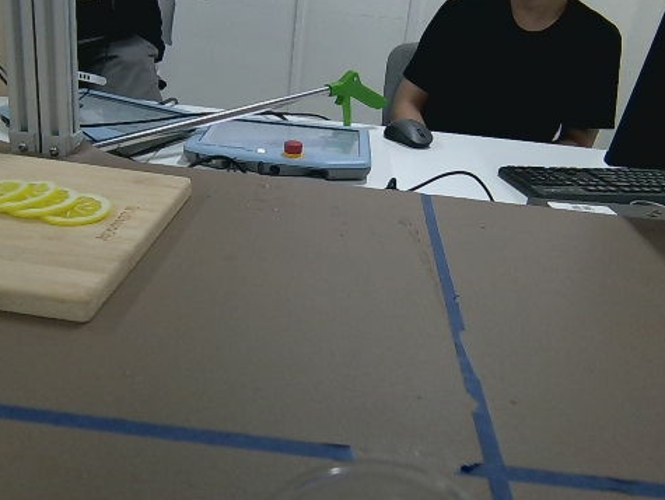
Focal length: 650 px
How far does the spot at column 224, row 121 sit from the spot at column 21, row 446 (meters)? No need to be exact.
0.83 meters
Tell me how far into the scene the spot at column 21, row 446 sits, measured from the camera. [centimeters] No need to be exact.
31 centimeters
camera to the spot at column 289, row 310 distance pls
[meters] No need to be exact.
0.45 meters
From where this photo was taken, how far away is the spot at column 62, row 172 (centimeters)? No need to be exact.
58 centimeters
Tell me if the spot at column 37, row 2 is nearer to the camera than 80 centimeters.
yes
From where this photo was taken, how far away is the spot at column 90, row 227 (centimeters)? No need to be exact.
49 centimeters
